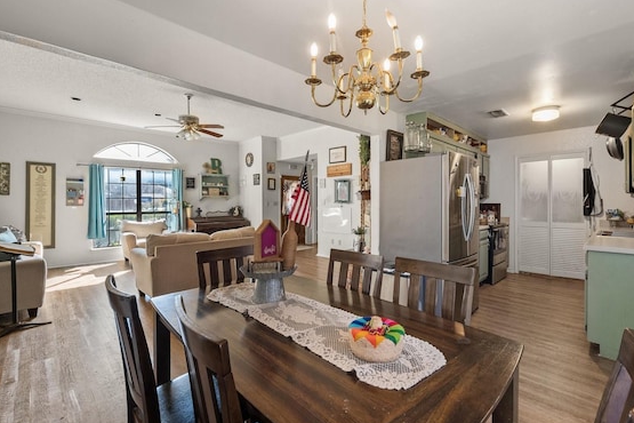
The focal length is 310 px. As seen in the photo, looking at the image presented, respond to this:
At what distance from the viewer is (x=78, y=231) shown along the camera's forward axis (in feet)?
19.6

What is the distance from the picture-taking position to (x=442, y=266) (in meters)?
1.60

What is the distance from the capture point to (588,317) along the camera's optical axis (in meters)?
2.65

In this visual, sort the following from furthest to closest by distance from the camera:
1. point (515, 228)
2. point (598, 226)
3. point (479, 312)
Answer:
1. point (515, 228)
2. point (598, 226)
3. point (479, 312)

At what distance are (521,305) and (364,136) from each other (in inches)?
114

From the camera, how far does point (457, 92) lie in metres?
3.50

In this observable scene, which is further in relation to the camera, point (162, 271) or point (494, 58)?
point (162, 271)

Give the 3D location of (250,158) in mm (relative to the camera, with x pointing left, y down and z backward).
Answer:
(1625, -1314, -7674)

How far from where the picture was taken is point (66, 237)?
5848 millimetres

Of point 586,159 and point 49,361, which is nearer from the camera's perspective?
point 49,361

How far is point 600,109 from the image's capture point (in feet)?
13.5

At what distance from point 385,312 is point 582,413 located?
4.94 feet

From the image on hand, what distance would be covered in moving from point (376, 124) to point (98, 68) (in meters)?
3.29

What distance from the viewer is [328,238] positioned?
6.56m

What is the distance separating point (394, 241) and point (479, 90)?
195cm

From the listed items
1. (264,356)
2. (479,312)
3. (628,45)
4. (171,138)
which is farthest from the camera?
(171,138)

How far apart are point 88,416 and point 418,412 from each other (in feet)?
6.68

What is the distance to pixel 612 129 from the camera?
3.48m

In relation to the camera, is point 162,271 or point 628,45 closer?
point 628,45

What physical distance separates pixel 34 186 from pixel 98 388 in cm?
511

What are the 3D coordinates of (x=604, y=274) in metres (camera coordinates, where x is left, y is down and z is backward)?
(-2.31, 0.51, -2.53)

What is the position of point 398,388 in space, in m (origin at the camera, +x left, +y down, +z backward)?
(-0.24, 0.51, -0.92)

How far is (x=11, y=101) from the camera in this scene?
4751mm
